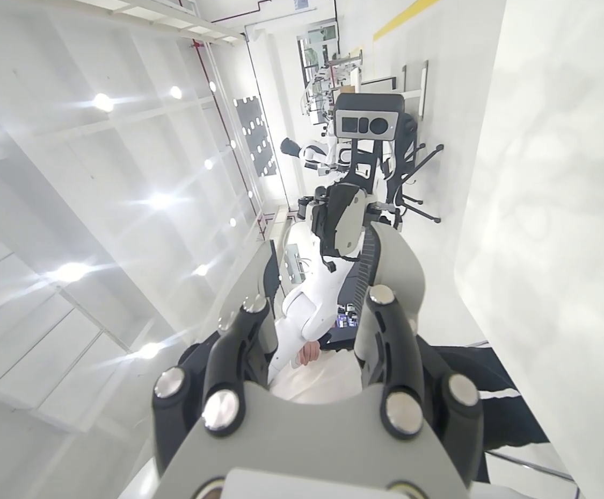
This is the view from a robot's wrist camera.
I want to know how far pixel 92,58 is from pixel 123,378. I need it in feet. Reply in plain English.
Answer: ~15.7 feet
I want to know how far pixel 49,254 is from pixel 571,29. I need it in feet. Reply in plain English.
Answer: ~15.0 feet
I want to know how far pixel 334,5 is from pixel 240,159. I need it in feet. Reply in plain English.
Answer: ~13.5 feet
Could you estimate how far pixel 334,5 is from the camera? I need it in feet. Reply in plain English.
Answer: Depth: 16.2 feet.
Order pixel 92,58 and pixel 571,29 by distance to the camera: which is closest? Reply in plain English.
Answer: The closer one is pixel 571,29.
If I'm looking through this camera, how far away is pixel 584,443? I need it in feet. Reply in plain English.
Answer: About 0.8 feet from the camera.
